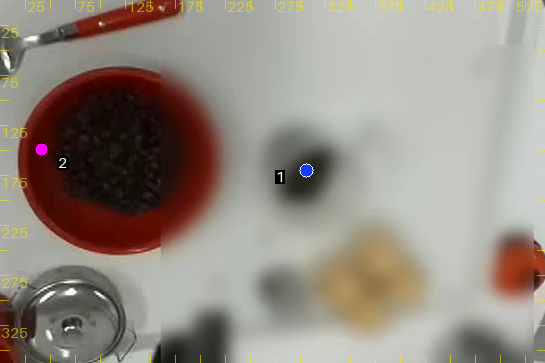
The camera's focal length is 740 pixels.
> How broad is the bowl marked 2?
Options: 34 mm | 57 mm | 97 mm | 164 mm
164 mm
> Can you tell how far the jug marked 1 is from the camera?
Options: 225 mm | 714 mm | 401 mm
714 mm
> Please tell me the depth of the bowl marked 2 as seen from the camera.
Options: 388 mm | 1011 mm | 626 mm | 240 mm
626 mm
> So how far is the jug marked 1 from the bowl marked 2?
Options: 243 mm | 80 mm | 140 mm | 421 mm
243 mm
